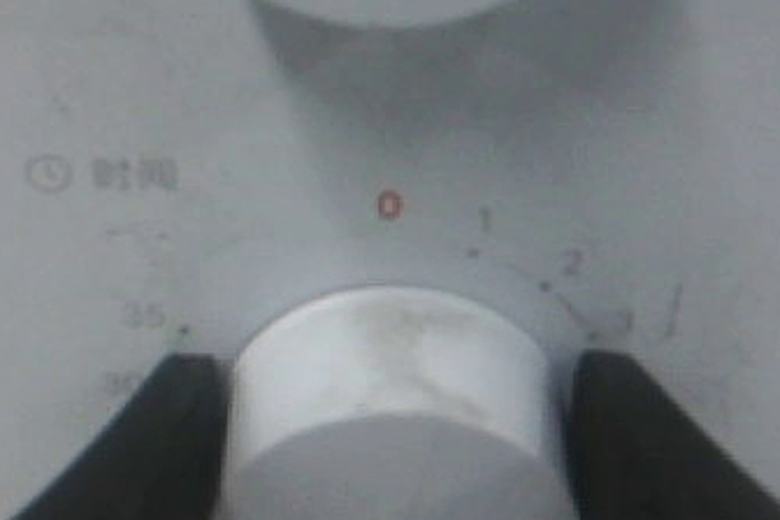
the stiff timer knob left-right offset	Left: 1 mm.
the stiff timer knob observed depth	106 mm.
